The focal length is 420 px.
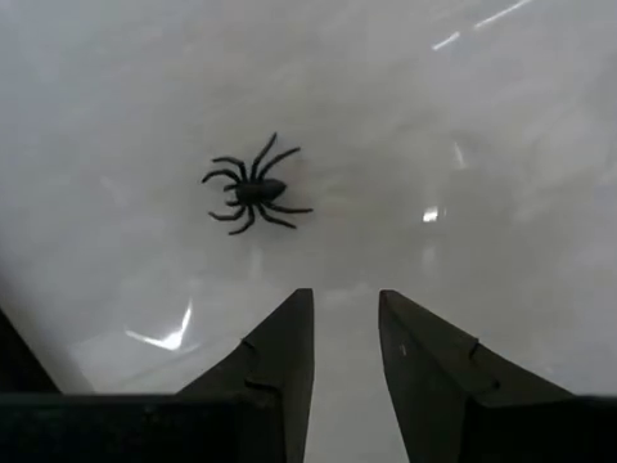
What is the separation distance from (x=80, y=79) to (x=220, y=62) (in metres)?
0.045

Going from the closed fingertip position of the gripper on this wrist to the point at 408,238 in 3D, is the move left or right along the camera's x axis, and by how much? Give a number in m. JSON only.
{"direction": "right", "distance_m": 0.022}

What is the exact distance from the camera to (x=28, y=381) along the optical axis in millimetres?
143

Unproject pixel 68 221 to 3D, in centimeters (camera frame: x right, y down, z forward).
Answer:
(-8.0, -0.3, 13.9)

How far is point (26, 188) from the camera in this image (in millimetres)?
137

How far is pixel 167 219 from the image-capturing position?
0.137 m

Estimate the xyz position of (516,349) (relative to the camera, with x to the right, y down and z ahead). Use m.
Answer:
(0.071, 0.040, 0.140)

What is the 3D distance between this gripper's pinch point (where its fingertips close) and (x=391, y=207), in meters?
0.039

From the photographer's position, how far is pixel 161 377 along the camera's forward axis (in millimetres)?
150

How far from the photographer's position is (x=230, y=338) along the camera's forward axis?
0.145 metres

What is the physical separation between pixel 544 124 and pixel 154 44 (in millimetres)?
119

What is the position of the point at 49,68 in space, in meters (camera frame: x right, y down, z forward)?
(-0.080, -0.050, 0.129)

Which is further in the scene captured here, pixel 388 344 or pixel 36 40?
pixel 36 40

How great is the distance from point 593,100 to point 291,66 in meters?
0.090

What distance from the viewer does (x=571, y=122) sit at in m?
0.123

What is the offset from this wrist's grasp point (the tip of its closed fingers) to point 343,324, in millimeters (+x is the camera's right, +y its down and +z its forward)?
(2, 12, 32)

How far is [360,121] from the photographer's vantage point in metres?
0.127

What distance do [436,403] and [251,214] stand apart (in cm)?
8.3

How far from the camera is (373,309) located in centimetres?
14.0

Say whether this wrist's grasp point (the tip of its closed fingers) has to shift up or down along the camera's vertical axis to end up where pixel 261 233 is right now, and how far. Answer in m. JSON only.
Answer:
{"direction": "up", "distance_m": 0.019}

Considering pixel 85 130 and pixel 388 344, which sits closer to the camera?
pixel 388 344

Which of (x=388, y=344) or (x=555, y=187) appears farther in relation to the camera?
(x=555, y=187)

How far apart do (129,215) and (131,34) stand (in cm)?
5.6

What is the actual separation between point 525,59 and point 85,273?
15.6cm

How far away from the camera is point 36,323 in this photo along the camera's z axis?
14.8 cm
